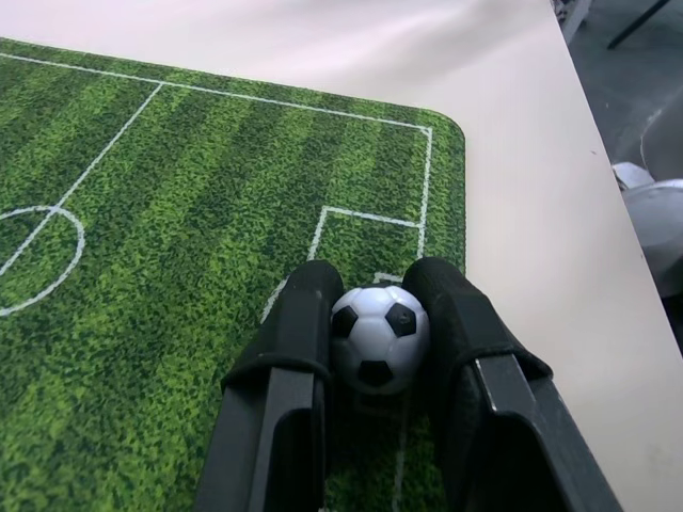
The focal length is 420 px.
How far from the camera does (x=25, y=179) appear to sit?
0.415 ft

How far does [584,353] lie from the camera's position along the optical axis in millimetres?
98

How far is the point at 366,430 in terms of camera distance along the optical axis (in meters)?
0.082

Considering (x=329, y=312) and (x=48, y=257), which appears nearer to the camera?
(x=329, y=312)

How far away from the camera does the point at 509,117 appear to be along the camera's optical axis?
6.16 inches

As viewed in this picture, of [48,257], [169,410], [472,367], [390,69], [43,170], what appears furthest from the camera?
[390,69]

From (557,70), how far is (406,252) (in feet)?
0.429

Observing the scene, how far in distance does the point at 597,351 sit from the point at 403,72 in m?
0.130

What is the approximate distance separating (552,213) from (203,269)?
0.333 feet

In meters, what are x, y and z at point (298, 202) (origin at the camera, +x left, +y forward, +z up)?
(0.013, 0.123, 0.016)

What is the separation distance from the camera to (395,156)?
0.451 feet

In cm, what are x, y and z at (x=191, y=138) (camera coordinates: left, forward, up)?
(5.0, 14.1, 4.0)

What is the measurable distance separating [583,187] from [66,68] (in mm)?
199

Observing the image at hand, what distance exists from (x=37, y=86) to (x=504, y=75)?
0.187 meters

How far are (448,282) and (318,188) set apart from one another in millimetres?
60

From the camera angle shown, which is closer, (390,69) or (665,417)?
(665,417)

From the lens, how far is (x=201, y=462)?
0.078 metres

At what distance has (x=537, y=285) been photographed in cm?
11.0

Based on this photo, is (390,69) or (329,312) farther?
(390,69)

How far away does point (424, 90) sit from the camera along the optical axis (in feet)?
0.545

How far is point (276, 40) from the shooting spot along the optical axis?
0.189 metres

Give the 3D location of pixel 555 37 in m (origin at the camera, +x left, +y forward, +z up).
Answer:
(-0.103, 0.200, 0.106)

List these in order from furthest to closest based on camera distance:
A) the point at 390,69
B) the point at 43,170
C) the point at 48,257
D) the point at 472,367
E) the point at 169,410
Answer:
the point at 390,69 > the point at 43,170 > the point at 48,257 > the point at 169,410 > the point at 472,367
